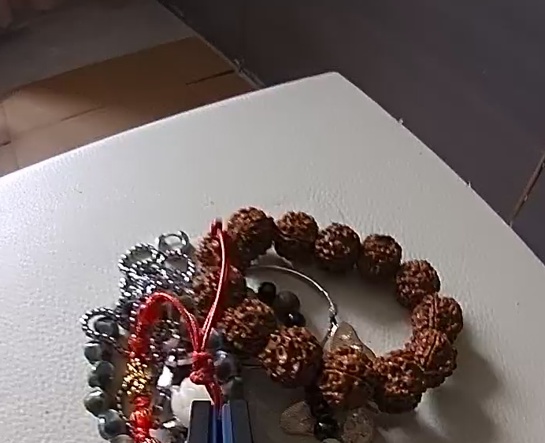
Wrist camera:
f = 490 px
Report the depth value at the point at (105, 145).
1. 23.5 cm 2. 38.3 cm
1. 23.5 cm
Determine whether the point at (19, 294) is positioned farther from the camera than the point at (301, 20).
1. Yes 2. No
2. No
In three-dimensional space, how far apart are the point at (360, 317) and the point at (56, 175)?
1. 54.6 cm 2. 29.1 cm 3. 8.2 cm 4. 15.5 cm
4. 15.5 cm
Which is closer: the point at (360, 317), the point at (424, 116)?
1. the point at (424, 116) 2. the point at (360, 317)
2. the point at (360, 317)
From this vantage point, how far off is the point at (56, 175)?
1. 10.5 cm 2. 21.8 cm
2. 21.8 cm
Quick one: depth of the point at (154, 334)?
1. 10.4 cm 2. 7.3 cm 3. 14.8 cm
3. 14.8 cm
